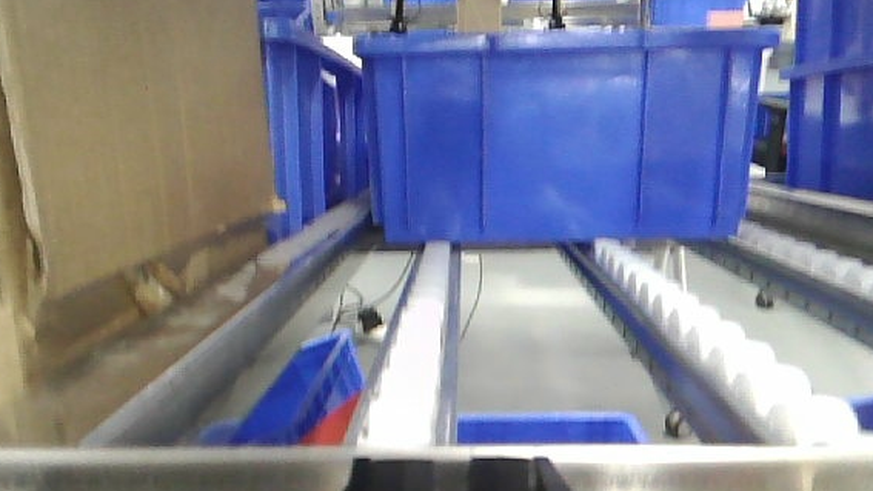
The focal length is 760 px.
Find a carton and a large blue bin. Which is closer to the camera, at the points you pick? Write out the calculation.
Carton: at (120, 143), depth ≈ 31.8 cm
Large blue bin: at (559, 126), depth ≈ 66.1 cm
Comparison: 31.8 < 66.1
Closer to the camera: carton
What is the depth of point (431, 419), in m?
0.281
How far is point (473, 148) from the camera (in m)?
0.669
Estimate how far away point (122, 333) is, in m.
0.317
